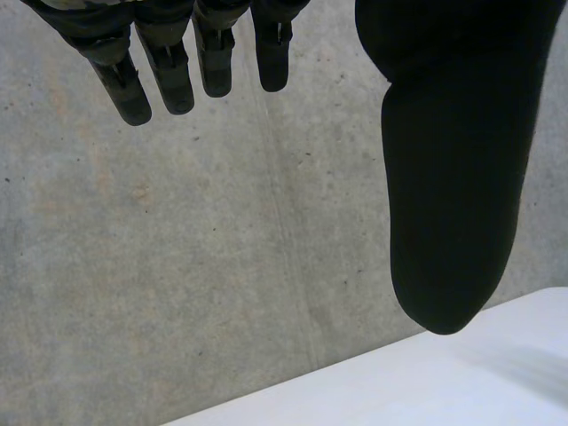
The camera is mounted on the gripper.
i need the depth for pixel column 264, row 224 Pixel column 264, row 224 sits about 26.5 inches away.
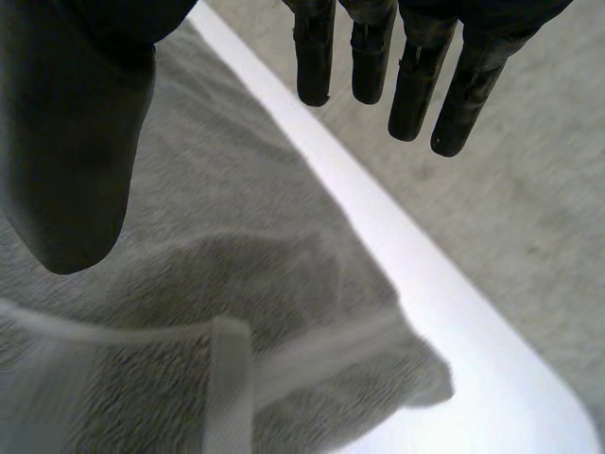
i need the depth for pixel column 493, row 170 Pixel column 493, row 170 sits about 22.6 inches away.
